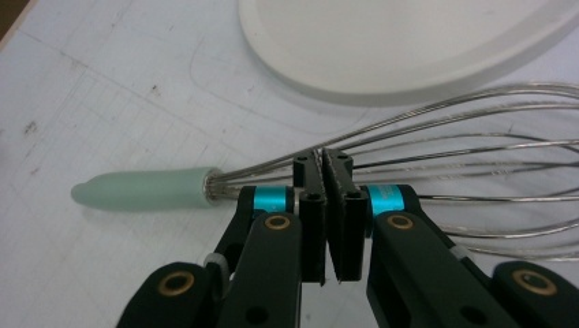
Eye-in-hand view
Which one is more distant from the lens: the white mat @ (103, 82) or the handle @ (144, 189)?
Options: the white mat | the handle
the white mat
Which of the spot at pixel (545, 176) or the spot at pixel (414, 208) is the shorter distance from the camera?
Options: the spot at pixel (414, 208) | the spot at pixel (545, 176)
the spot at pixel (414, 208)
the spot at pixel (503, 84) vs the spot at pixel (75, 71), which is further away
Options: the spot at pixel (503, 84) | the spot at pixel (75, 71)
the spot at pixel (75, 71)
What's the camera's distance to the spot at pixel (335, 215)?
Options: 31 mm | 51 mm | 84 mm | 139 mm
84 mm
